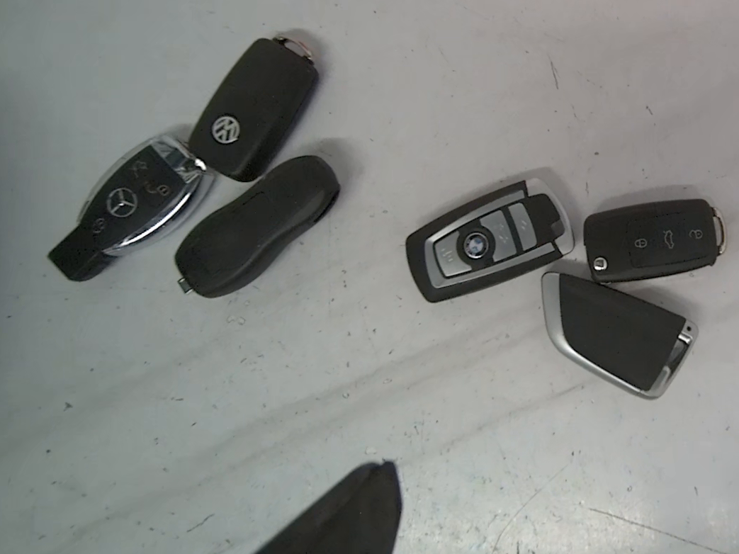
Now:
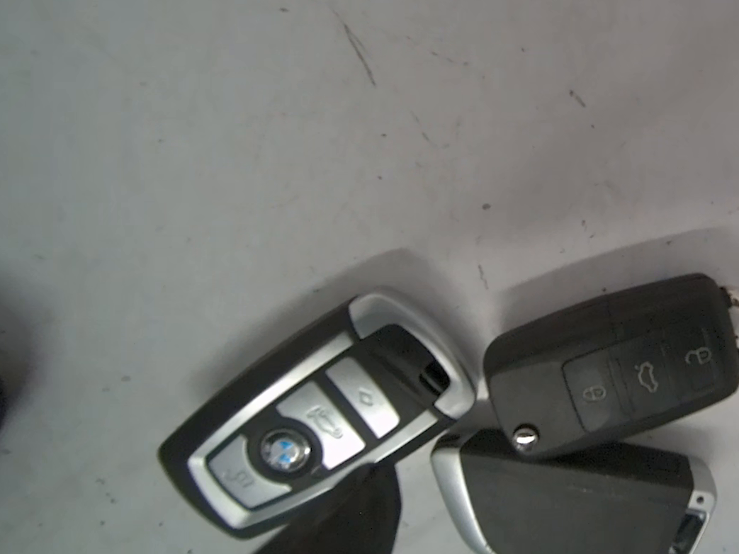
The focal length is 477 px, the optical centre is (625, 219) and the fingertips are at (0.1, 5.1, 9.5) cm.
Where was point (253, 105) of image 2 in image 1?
[499, 88]
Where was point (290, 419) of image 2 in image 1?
[484, 228]
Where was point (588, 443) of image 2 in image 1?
[633, 274]
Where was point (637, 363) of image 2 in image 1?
[664, 230]
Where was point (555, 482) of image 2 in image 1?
[610, 299]
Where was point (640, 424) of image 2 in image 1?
[663, 268]
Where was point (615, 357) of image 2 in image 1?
[654, 224]
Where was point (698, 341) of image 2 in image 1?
[696, 225]
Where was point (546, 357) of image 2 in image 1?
[619, 218]
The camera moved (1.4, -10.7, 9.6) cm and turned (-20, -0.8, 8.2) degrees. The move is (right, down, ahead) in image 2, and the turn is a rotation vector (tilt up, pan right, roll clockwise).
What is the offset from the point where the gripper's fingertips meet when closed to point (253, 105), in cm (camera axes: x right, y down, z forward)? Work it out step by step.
Match in image 1: (499, 88)
Lens distortion: small
Without the rotation = (499, 88) rotated by (20, 0.8, -8.2) degrees = (451, -93)
Shift in x = 451 - 253 = 198 px
Pixels from centre = 451 - 625 = -174 px
Depth = (focal length * move right - pixels from centre * move ahead) / shift = (477 * 1.4 - (-174) * 9.6) / 198 = (667.8 - (-1670.4)) / 198 = 2338.2 / 198 = 11.8 cm
Right of the camera: about -9.2 cm
Down from the camera: about -2.6 cm
From the fingertips = (right, down, depth) - fingertips = (-9.2, -2.6, 11.8) - (0.1, 5.1, 9.5) = (-9.3, -7.7, 2.3) cm
Would the fingertips close on that exact spot? no
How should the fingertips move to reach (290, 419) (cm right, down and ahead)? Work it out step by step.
Match in image 1: (484, 228)
Lens distortion: small
Without the rotation = (484, 228) rotated by (20, 0.8, -8.2) degrees = (475, 78)
Shift in y = 78 - 419 = -341 px
Pixels from centre = 78 - 219 = -141 px
Depth = (focal length * move down - pixels from centre * move ahead) / shift = (477 * (-10.7) - (-141) * 9.6) / (-341) = (-5103.9 - (-1353.6)) / (-341) = -3750.3 / (-341) = 11.0 cm
Right of the camera: about -7.7 cm
Down from the camera: about 4.3 cm
From the fingertips = (right, down, depth) - fingertips = (-7.7, 4.3, 11.0) - (0.1, 5.1, 9.5) = (-7.8, -0.8, 1.5) cm
Would the fingertips close on that exact spot? no
